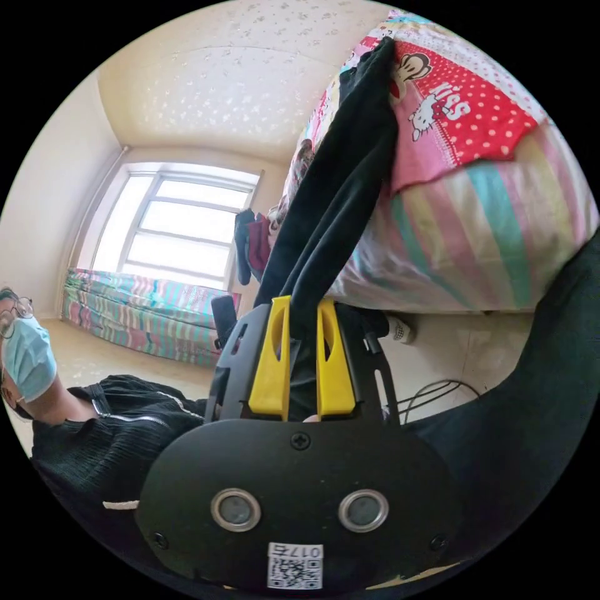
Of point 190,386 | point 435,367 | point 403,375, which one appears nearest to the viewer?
point 435,367

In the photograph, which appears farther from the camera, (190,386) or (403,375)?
(190,386)

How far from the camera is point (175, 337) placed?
1.17 metres

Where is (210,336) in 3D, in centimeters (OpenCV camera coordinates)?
(-69.9, 24.1, 125.7)

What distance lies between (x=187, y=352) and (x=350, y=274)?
5.376 ft

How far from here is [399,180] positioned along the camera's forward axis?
150 millimetres

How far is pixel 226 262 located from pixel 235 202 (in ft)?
2.60

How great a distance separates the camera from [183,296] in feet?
4.36

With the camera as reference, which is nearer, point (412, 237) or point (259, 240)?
point (412, 237)

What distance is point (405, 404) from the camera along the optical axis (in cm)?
67.2

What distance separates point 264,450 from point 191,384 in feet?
4.54

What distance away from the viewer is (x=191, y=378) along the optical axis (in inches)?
44.93

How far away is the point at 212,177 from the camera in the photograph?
1640 mm

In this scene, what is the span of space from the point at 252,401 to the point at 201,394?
4.093ft

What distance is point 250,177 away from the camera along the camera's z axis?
5.535 ft

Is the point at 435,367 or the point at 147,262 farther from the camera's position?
the point at 147,262

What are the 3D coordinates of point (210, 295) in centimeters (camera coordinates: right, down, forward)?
(-79.9, -8.8, 143.8)

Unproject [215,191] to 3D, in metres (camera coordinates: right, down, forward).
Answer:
(-1.027, -1.394, 1.727)

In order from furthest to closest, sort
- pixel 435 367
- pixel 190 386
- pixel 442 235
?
pixel 190 386, pixel 435 367, pixel 442 235

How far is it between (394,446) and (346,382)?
0.106ft

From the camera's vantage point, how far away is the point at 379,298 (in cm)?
36.7

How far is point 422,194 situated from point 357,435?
0.679 feet

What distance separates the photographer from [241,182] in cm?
175.4
